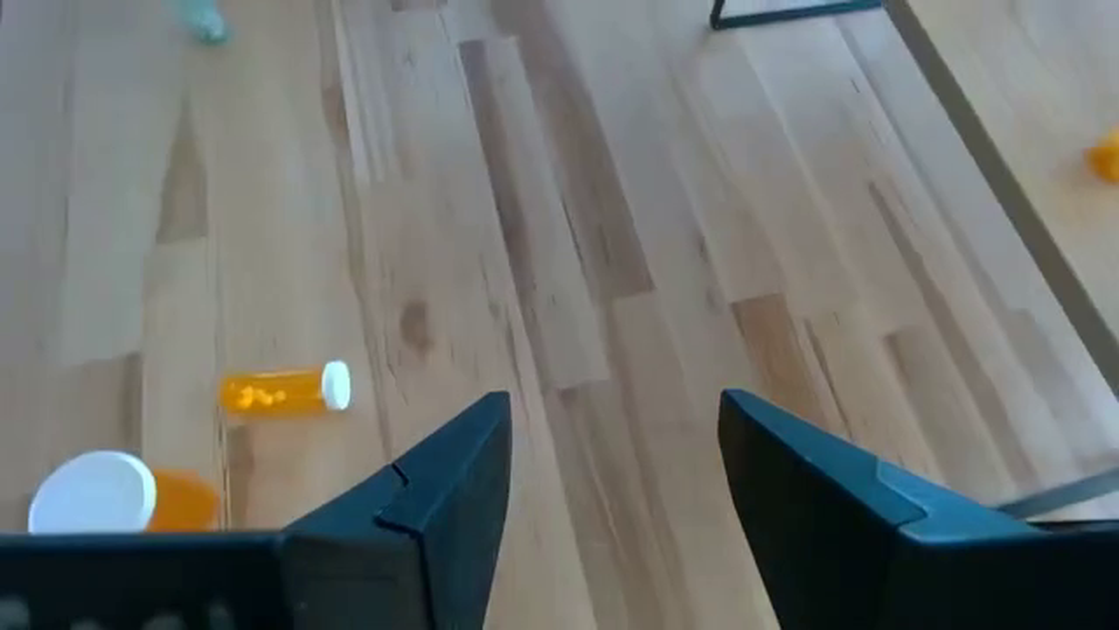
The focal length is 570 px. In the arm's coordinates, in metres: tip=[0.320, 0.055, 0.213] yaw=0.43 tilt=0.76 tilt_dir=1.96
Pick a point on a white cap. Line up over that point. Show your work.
White cap: at (95, 497)
Spot straight below the gripper: (575, 506)
Offset right in the picture ≈ -0.206 m
Offset up in the picture ≈ -0.006 m
Picture right, in the arm's axes = (cos(yaw), sin(yaw)) = (cos(0.43), sin(0.43)) = (0.909, 0.417)
Picture up, in the arm's axes = (-sin(yaw), cos(yaw)) = (-0.417, 0.909)
Move = offset right × picture right + offset up × picture up = -0.206 × (0.909, 0.417) + (-0.006) × (-0.417, 0.909) = (-0.185, -0.091) m
Goal = tip + move = (0.320, 0.055) + (-0.185, -0.091) = (0.135, -0.036) m
Distance to move = √((-0.185)² + (-0.091)²) = 0.206 m
Lined up before moving (within 0.02 m)? 0.206 ≥ 0.02, so no
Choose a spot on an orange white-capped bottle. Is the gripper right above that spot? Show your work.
Orange white-capped bottle: at (301, 392)
Spot straight below the gripper: (575, 506)
Offset right in the picture ≈ -0.151 m
Offset up in the picture ≈ 0.055 m
Picture right, in the arm's axes = (cos(yaw), sin(yaw)) = (cos(0.43), sin(0.43)) = (0.909, 0.417)
Picture up, in the arm's axes = (-sin(yaw), cos(yaw)) = (-0.417, 0.909)
Move = offset right × picture right + offset up × picture up = -0.151 × (0.909, 0.417) + 0.055 × (-0.417, 0.909) = (-0.160, -0.013) m
Goal = tip + move = (0.320, 0.055) + (-0.160, -0.013) = (0.160, 0.042) m
Distance to move = √((-0.160)² + (-0.013)²) = 0.161 m
Lined up (within 0.02 m)? 0.161 ≥ 0.02, so no
